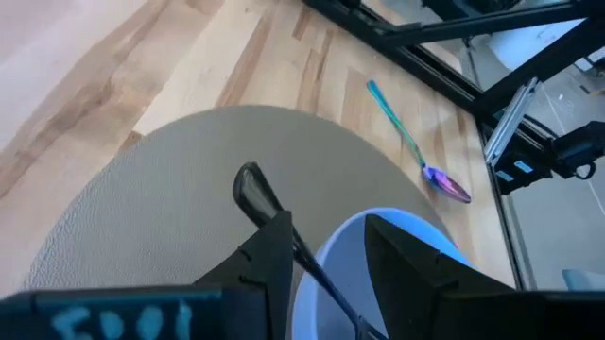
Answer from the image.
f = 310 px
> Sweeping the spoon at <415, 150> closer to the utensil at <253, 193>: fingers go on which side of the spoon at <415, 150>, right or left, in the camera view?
right
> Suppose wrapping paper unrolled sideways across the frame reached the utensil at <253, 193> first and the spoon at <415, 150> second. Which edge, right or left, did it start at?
left
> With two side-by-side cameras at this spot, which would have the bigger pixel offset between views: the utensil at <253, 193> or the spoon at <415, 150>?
the utensil
